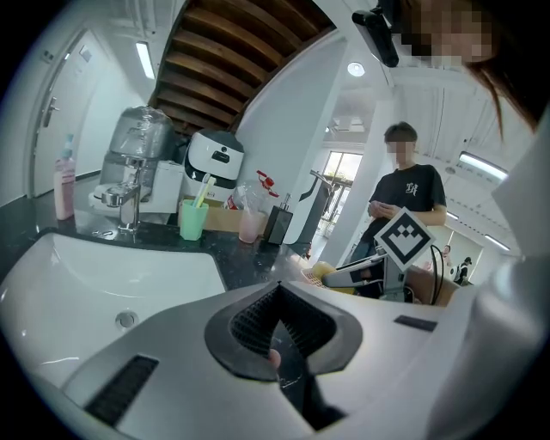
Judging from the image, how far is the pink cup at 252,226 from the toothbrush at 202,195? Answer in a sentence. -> As the crow flies, the pink cup at 252,226 to the toothbrush at 202,195 is 17.4 centimeters.
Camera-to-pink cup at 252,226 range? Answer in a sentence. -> In camera coordinates, the pink cup at 252,226 has a depth of 40.5 centimeters.
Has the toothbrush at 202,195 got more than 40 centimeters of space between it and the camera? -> nope
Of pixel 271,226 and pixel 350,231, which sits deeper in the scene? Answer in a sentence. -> From the camera's viewpoint, the farther of pixel 271,226 and pixel 350,231 is pixel 350,231.
